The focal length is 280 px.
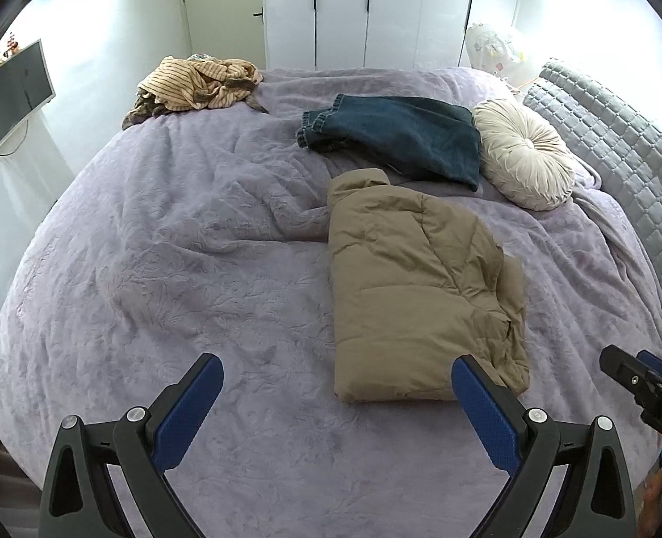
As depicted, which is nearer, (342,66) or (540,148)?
(540,148)

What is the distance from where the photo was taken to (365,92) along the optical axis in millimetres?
671

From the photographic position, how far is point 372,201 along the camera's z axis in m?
0.39

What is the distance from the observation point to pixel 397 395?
0.27 m

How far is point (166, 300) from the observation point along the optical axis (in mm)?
356

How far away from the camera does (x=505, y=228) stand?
52.9 centimetres

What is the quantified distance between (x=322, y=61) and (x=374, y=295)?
2.14m

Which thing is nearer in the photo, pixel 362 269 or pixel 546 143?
pixel 362 269

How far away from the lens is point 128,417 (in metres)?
0.06

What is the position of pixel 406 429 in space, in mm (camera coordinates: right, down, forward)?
(98, 210, 309)

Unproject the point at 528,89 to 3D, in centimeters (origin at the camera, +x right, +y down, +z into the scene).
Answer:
(108.3, -100.9, 98.4)

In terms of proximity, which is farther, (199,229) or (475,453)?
(199,229)

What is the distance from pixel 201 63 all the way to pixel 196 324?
104.6cm

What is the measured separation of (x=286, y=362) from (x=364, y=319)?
135mm

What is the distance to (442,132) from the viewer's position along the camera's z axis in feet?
1.84

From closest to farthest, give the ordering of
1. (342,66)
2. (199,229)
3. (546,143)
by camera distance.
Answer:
(199,229), (546,143), (342,66)

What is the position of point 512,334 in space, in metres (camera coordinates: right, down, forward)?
(0.256, 0.090, 0.321)

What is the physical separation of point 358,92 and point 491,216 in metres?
0.50

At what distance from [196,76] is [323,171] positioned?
2.634 feet

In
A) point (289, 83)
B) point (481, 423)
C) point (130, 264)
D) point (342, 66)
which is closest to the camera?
point (481, 423)

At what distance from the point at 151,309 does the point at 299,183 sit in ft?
1.11

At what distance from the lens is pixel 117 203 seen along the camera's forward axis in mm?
529

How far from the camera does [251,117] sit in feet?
2.62
